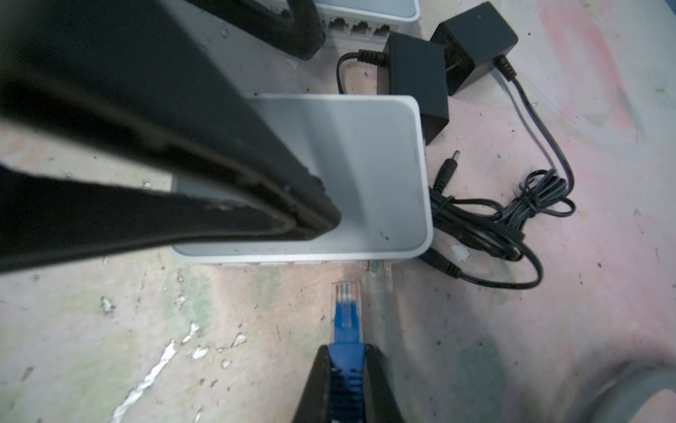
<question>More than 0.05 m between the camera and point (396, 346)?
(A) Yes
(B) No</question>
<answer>A</answer>
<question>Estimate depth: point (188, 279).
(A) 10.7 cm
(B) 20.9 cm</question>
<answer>A</answer>
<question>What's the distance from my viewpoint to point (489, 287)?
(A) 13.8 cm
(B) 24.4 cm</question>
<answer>A</answer>
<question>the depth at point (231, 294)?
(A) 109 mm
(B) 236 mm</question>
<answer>A</answer>
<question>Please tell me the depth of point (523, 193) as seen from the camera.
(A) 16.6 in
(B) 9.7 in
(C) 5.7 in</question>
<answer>C</answer>
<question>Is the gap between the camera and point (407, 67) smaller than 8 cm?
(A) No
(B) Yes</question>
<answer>A</answer>
